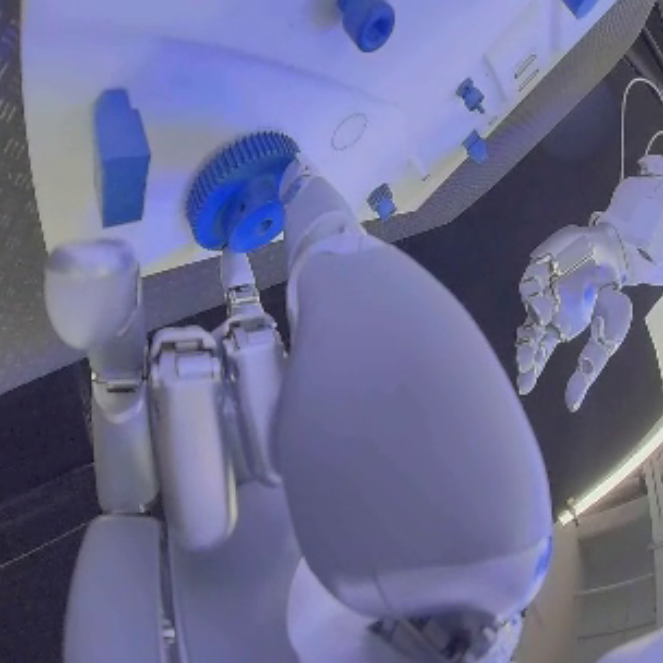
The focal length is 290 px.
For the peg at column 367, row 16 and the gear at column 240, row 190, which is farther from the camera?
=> gear
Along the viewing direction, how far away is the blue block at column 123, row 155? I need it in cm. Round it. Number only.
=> 6
